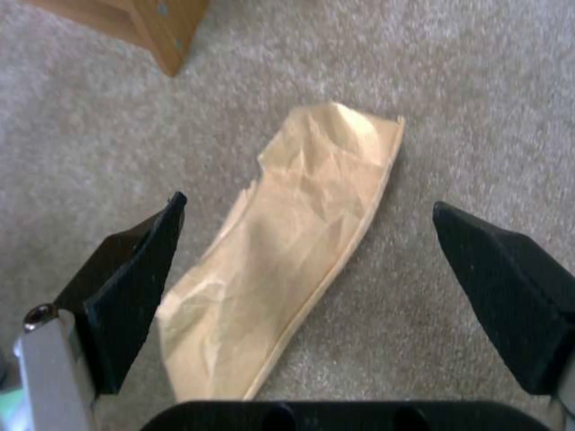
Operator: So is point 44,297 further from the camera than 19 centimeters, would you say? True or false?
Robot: True.
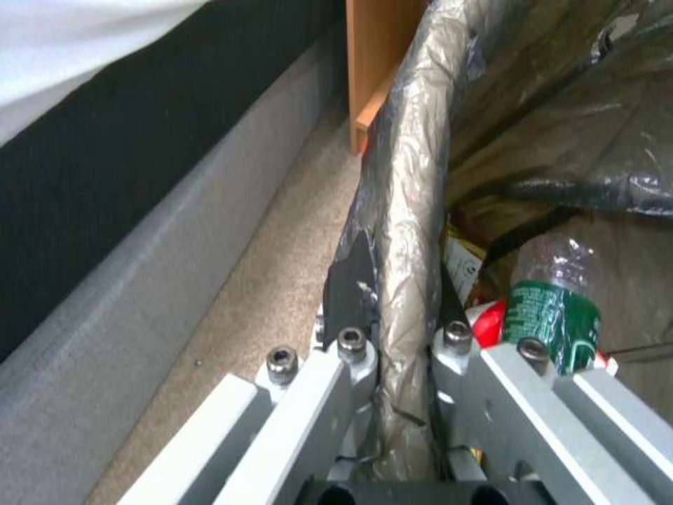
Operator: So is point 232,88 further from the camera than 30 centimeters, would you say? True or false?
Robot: True.
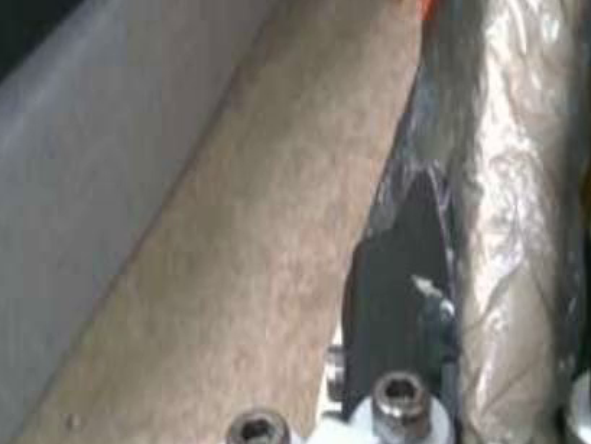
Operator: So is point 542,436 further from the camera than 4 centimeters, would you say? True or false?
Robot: True.
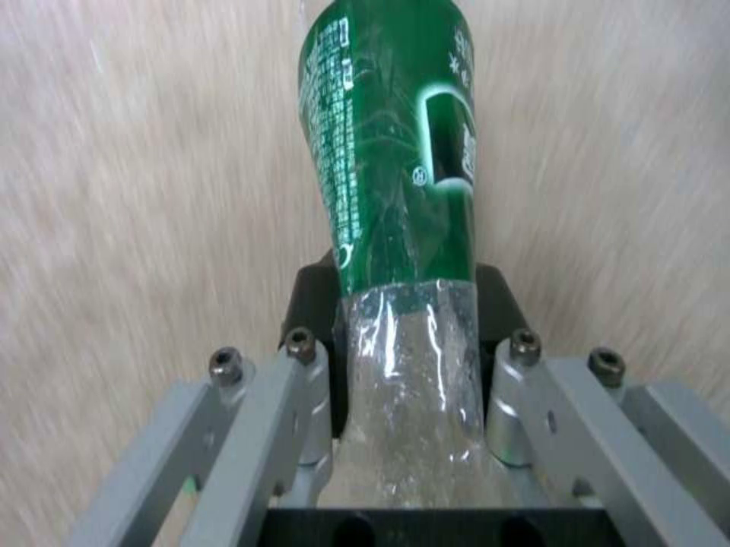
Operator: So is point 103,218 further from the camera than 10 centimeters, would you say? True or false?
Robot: True.
